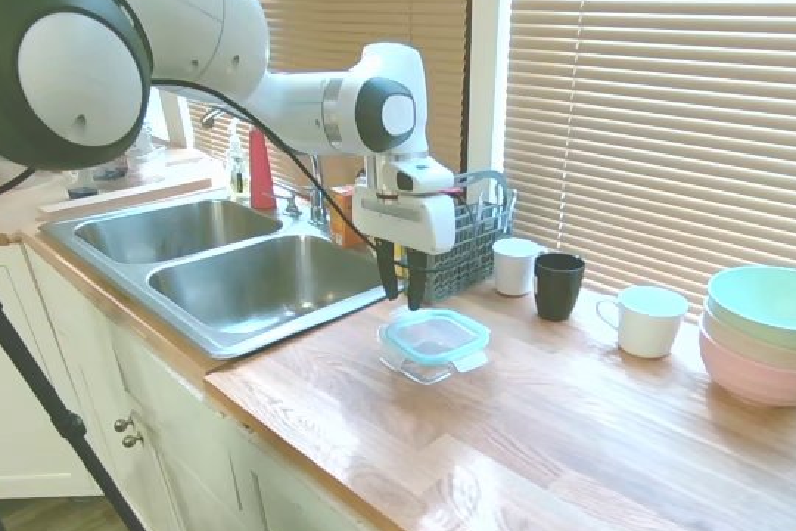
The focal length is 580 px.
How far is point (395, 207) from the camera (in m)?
0.80
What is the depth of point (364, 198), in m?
0.85
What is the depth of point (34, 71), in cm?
29.4
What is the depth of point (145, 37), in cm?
37.0
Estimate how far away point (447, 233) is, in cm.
75.5
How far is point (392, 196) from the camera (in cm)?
78.0
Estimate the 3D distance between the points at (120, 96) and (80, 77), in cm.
2.4
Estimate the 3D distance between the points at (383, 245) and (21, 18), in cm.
58.6
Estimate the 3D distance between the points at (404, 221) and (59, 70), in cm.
51.2
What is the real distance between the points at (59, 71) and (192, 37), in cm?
14.8
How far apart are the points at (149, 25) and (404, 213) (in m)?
0.42
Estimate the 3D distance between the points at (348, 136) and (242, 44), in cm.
21.3
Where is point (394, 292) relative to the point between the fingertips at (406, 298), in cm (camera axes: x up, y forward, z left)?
1.0, 1.0, 1.9
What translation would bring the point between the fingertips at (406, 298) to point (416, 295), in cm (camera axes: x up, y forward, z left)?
0.2, -2.8, -1.7
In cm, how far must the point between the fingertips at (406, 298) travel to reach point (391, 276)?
4.0
